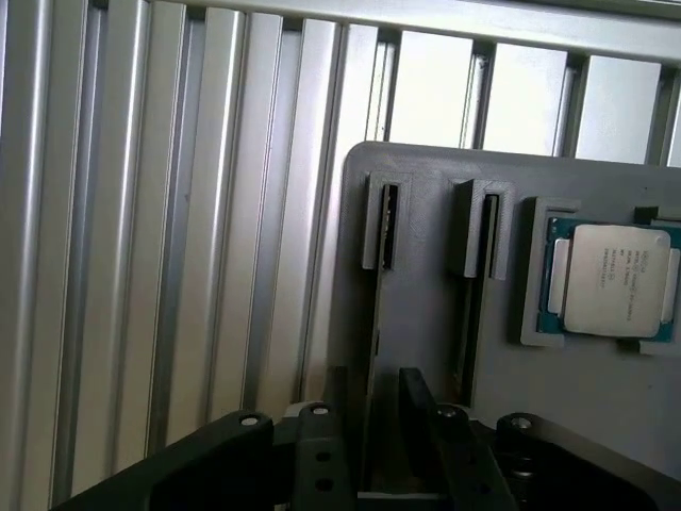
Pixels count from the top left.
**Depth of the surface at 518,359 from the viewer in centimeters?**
17.3 cm.

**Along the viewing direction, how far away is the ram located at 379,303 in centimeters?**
16.5 cm.

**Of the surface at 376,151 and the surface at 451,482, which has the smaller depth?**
The surface at 451,482.

